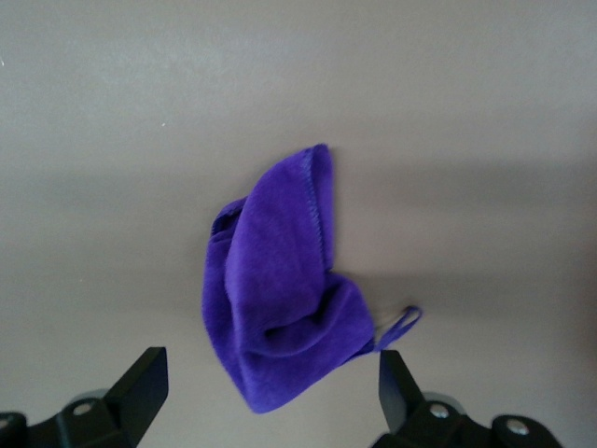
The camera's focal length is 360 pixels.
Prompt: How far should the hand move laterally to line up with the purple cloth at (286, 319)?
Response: 0.3 cm right

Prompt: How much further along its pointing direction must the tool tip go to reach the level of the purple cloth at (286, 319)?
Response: 5.3 cm

